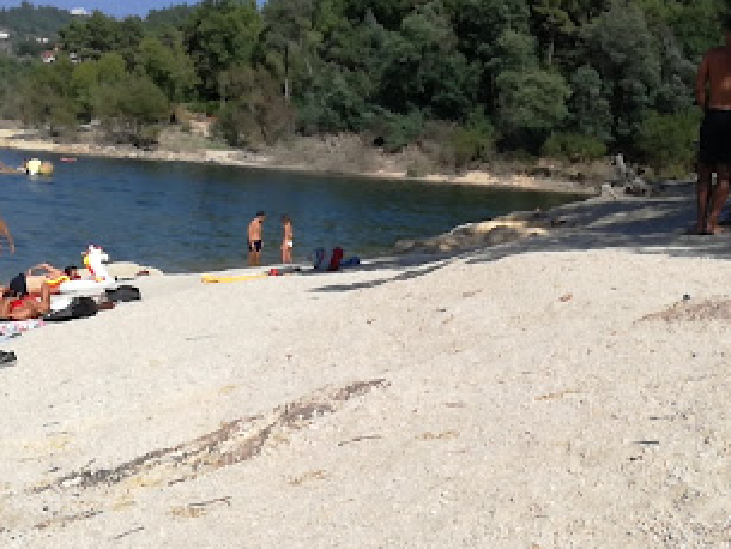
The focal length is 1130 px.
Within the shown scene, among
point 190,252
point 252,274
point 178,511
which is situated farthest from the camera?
point 190,252

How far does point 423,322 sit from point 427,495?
3327 mm

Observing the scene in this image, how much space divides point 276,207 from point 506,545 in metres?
36.9

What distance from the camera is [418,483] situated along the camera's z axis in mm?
4441

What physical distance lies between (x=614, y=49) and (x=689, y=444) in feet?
190

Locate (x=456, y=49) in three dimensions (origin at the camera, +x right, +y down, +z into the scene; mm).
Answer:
(5387, -13325, 66194)

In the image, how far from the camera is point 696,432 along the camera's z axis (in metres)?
4.24

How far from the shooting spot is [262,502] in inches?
184

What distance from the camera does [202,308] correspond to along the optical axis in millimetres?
10658

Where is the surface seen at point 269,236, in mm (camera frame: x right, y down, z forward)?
(-2644, -1071, 31476)

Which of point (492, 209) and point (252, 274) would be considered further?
point (492, 209)

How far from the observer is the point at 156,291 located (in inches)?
589

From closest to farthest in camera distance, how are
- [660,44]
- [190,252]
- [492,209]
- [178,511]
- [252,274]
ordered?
[178,511], [252,274], [190,252], [492,209], [660,44]

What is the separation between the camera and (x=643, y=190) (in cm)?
2799

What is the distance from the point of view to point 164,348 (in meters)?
8.82

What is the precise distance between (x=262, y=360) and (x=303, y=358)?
345 millimetres

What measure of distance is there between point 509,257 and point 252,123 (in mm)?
65884

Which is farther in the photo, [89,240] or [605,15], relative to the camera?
[605,15]

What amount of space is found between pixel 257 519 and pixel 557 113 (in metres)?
57.4

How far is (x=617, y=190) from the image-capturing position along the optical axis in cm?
3148

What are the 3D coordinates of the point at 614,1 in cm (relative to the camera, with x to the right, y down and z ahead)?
(1372, -1503, 6108)

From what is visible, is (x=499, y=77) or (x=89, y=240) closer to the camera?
(x=89, y=240)

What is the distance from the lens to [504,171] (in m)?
62.2
